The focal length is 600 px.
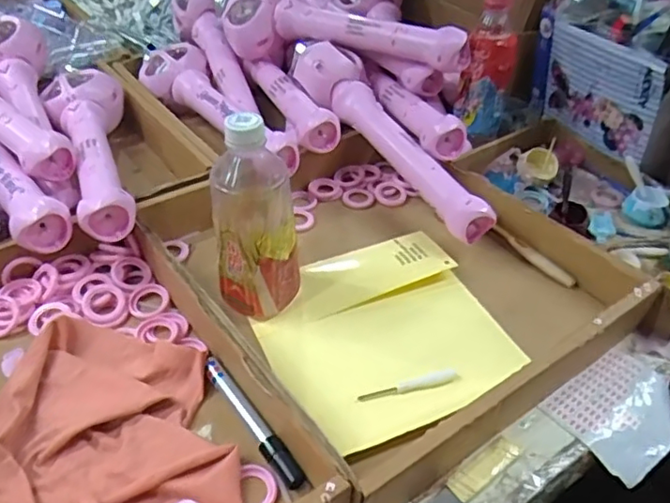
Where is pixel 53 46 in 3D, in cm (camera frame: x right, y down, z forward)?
(-41.0, -29.8, 87.1)

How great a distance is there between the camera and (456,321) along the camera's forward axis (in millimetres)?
557

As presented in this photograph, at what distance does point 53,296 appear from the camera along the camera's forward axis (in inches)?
21.67

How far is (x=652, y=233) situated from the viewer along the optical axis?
668 millimetres

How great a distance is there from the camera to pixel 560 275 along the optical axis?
0.61 m

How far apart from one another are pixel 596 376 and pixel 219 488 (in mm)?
329

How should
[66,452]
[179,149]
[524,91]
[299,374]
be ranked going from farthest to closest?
[524,91]
[179,149]
[299,374]
[66,452]

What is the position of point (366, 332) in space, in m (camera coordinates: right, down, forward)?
(0.028, 0.073, 0.540)

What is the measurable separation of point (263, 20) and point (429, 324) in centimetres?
45.4

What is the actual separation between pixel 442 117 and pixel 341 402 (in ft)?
1.11

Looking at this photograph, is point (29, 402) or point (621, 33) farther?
point (621, 33)

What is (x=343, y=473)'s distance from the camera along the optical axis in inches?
14.97

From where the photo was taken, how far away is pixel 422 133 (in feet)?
2.17

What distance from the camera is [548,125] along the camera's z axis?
30.81 inches

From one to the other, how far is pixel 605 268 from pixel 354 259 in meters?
0.24

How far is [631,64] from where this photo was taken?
2.129 ft

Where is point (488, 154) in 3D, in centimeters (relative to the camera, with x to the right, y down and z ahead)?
(19.1, -12.1, 74.6)

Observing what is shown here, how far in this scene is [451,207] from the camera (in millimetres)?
600

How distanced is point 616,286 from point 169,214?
0.45 m

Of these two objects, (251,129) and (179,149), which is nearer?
(251,129)

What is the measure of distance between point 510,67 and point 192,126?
41.4 cm

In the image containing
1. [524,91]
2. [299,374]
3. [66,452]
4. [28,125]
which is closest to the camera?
[66,452]

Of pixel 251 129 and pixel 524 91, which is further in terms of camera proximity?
pixel 524 91
